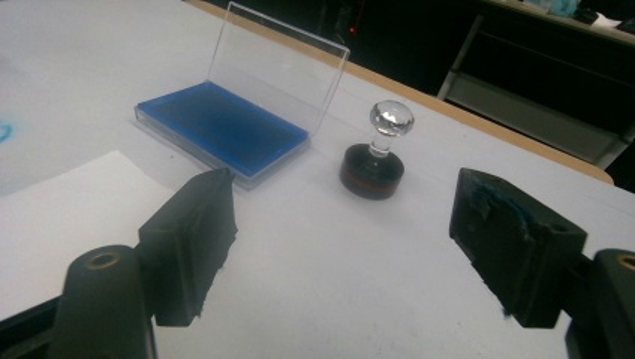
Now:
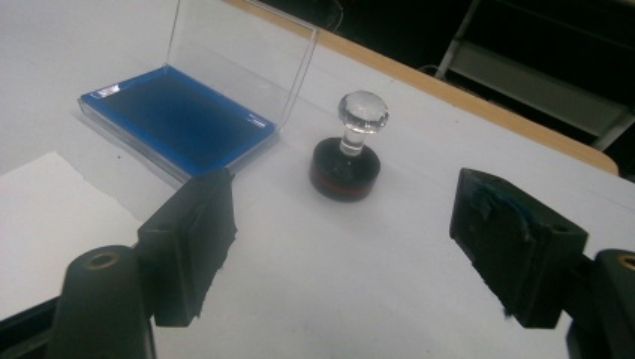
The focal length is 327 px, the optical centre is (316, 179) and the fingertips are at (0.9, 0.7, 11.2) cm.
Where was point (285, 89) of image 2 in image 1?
[316, 103]
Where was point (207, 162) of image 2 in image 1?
[251, 162]
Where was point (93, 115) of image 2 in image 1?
[147, 121]
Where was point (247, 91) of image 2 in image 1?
[281, 105]
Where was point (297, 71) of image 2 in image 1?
[328, 86]
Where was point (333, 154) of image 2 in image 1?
[362, 157]
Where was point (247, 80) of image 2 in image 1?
[281, 95]
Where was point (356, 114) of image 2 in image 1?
[387, 117]
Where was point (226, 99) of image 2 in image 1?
[263, 110]
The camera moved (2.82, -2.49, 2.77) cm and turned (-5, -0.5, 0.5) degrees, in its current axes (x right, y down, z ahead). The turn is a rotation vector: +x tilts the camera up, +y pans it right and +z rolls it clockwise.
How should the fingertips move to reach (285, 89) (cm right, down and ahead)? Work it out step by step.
Match in image 1: (316, 103)
Lens distortion: small
Without the rotation = (316, 103) rotated by (5, 0.5, -0.5) degrees = (318, 72)
Disparity in x = 318 - 285 = 33 px
Pixels from centre = 318 - 316 = 2 px
Depth = (focal length × move right - pixels from centre × move ahead) / disparity = (327 × 2.82 - 2 × 2.77) / 33 = (922.14 - 5.54) / 33 = 916.6 / 33 = 27.8 cm
Right of the camera = (x - centre x) × depth / focal length = (285 - 316) × 27.8 / 327 = -2.6 cm
Down from the camera = (y - centre y) × depth / focal length = (89 - 179) × 27.8 / 327 = -7.7 cm
From the fingertips = (right, down, depth) - fingertips = (-2.6, -7.7, 27.8) - (0.9, 0.7, 11.2) = (-3.5, -8.4, 16.6) cm
Would closing now pinch that exact spot? no
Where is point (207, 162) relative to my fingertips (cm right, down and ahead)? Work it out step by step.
Match in image 1: (251, 162)
Lens distortion: small
Without the rotation = (251, 162) rotated by (5, 0.5, -0.5) degrees = (253, 134)
Disparity in x = 253 - 207 = 46 px
Pixels from centre = 253 - 316 = -63 px
Depth = (focal length × move right - pixels from centre × move ahead) / disparity = (327 × 2.82 - (-63) × 2.77) / 46 = (922.14 - (-174.51)) / 46 = 1096.65 / 46 = 23.8 cm
Right of the camera = (x - centre x) × depth / focal length = (207 - 316) × 23.8 / 327 = -7.9 cm
Down from the camera = (y - centre y) × depth / focal length = (162 - 179) × 23.8 / 327 = -1.2 cm
From the fingertips = (right, down, depth) - fingertips = (-7.9, -1.2, 23.8) - (0.9, 0.7, 11.2) = (-8.8, -1.9, 12.6) cm
Would closing now pinch that exact spot? no
